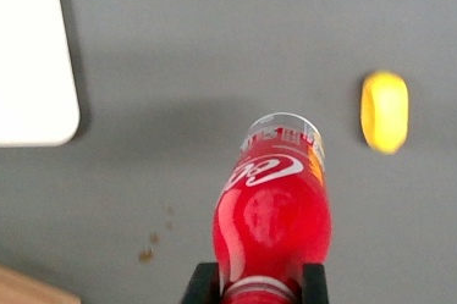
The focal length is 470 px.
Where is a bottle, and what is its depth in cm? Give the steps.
Position in the image: (273, 219)
Opposite edges: (217, 255), (324, 258)
Size in pixels = √((324 − 217)² + (258 − 255)²) = 107 px
Actual size ≈ 3.9 cm
Depth = focal length × actual size ÷ size in pixels = 470 × 3.9 ÷ 107 = 17.1 cm
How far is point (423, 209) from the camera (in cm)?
54.5
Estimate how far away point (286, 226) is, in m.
0.17
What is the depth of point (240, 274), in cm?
15.1
